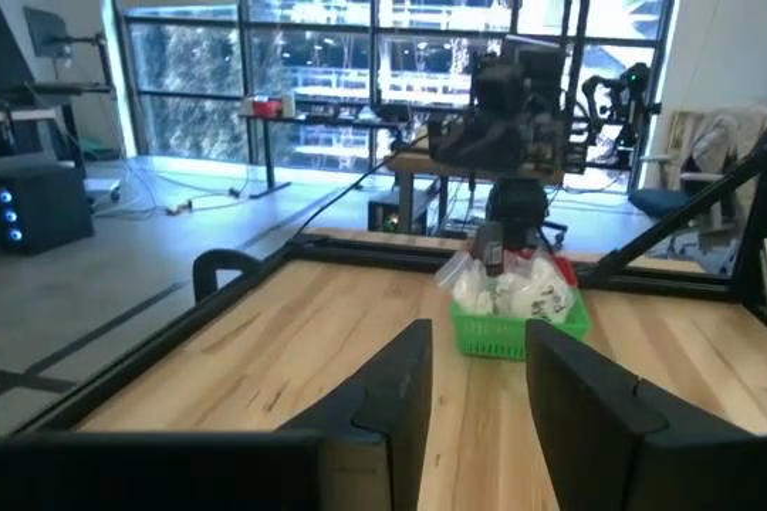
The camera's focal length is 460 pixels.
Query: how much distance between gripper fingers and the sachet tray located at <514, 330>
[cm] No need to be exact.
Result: 40 cm, roughly.
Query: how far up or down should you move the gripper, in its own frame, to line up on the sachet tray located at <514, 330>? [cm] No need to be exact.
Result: The gripper should go 19 cm down.
